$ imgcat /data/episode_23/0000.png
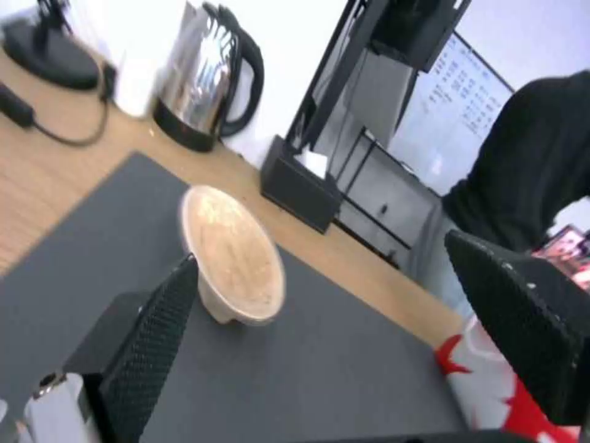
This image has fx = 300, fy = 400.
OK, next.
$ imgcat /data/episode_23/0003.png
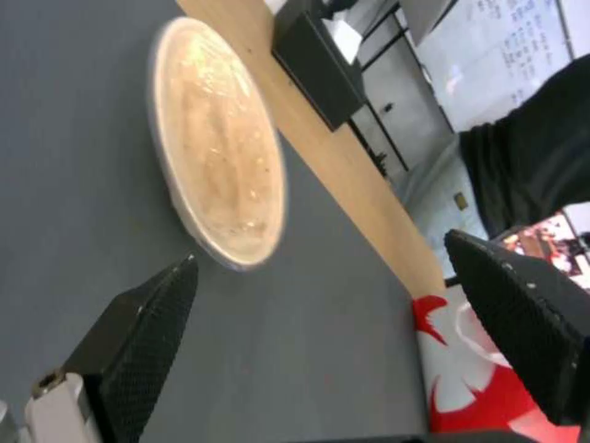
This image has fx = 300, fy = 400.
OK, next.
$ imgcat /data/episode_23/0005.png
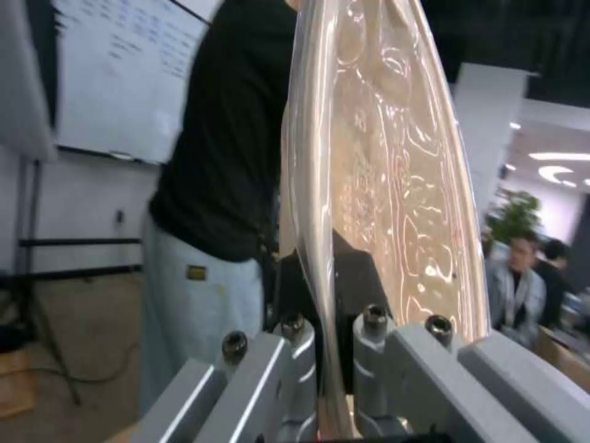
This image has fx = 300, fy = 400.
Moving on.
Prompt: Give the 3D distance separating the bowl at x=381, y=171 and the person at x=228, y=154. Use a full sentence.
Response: The distance of the bowl at x=381, y=171 from the person at x=228, y=154 is about 61.0 centimeters.

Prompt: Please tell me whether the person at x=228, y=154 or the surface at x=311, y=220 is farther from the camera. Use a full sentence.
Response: Between the person at x=228, y=154 and the surface at x=311, y=220, the greater distance from the camera belongs to the person at x=228, y=154.

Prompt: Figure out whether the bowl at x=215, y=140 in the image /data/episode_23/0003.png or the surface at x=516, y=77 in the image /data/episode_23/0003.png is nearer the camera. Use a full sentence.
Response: Between the bowl at x=215, y=140 in the image /data/episode_23/0003.png and the surface at x=516, y=77 in the image /data/episode_23/0003.png, the nearer to the camera turns out to be the bowl at x=215, y=140 in the image /data/episode_23/0003.png.

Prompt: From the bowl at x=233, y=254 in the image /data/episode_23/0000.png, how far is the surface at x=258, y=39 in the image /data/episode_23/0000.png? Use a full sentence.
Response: A straight line from the bowl at x=233, y=254 in the image /data/episode_23/0000.png to the surface at x=258, y=39 in the image /data/episode_23/0000.png would be 45.4 centimeters long.

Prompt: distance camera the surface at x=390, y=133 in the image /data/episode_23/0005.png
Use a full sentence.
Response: The photo places the surface at x=390, y=133 in the image /data/episode_23/0005.png at a depth of 17.8 centimeters.

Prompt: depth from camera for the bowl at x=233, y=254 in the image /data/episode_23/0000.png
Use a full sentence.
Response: From where the picture was taken, the bowl at x=233, y=254 in the image /data/episode_23/0000.png is about 46.1 centimeters away.

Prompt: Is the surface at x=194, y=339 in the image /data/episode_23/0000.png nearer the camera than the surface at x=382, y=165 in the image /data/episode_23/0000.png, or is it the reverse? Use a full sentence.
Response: The surface at x=194, y=339 in the image /data/episode_23/0000.png and the surface at x=382, y=165 in the image /data/episode_23/0000.png differ in depth, and the closer of them is the surface at x=194, y=339 in the image /data/episode_23/0000.png.

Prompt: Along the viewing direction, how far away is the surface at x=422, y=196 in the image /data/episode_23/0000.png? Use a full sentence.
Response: Along the camera's viewing axis, the surface at x=422, y=196 in the image /data/episode_23/0000.png is 296.2 centimeters out.

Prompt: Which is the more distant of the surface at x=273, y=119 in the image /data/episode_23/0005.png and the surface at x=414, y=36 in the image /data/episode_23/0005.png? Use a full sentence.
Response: For the surface at x=273, y=119 in the image /data/episode_23/0005.png versus the surface at x=414, y=36 in the image /data/episode_23/0005.png, the deeper object is the surface at x=273, y=119 in the image /data/episode_23/0005.png.

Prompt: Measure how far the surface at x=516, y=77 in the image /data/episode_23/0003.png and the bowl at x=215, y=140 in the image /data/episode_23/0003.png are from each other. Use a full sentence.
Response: The straight-line distance between the surface at x=516, y=77 in the image /data/episode_23/0003.png and the bowl at x=215, y=140 in the image /data/episode_23/0003.png is 294.0 centimeters.

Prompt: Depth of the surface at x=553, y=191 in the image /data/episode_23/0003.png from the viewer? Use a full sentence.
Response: The camera sees the surface at x=553, y=191 in the image /data/episode_23/0003.png at a depth of 97.9 centimeters.

